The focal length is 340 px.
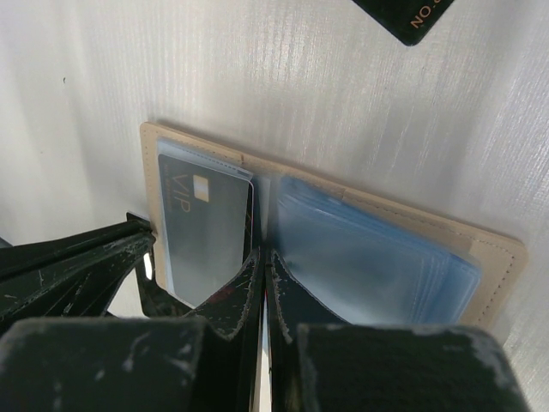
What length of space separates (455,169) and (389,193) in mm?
22

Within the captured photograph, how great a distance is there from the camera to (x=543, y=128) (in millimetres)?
87

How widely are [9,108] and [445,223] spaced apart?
275 mm

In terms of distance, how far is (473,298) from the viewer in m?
0.113

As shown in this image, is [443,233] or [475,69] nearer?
[475,69]

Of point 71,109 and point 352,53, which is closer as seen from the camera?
point 352,53

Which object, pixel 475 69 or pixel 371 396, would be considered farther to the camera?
pixel 475 69

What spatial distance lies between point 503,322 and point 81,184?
0.234m

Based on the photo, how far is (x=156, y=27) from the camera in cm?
13.8

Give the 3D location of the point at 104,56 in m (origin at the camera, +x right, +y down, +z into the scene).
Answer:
(-0.082, -0.074, 0.160)

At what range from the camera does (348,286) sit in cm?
13.5

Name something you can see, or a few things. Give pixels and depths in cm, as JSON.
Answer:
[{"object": "holder", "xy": [502, 258], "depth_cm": 10.3}]

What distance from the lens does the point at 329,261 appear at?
0.135 metres

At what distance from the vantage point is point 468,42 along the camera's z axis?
88 mm

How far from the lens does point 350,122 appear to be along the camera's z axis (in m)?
0.112

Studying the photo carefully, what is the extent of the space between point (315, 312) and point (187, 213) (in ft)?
0.336

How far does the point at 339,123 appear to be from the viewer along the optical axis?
0.114 meters

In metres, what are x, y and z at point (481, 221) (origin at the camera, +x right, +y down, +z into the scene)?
(0.064, 0.004, 0.103)
